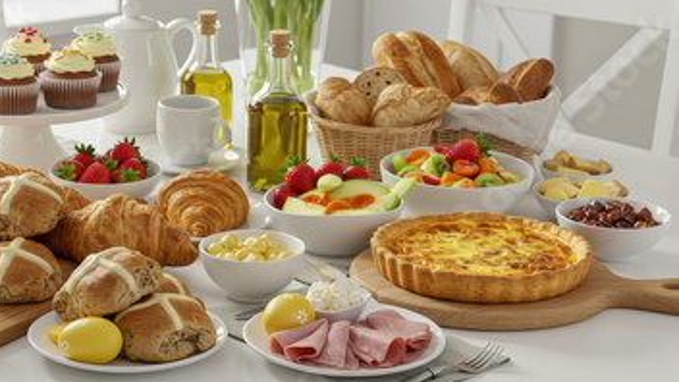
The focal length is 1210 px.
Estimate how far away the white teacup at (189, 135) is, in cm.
176.1
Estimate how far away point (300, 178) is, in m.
1.500
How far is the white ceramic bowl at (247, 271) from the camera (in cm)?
130.6
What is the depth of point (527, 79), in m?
1.769
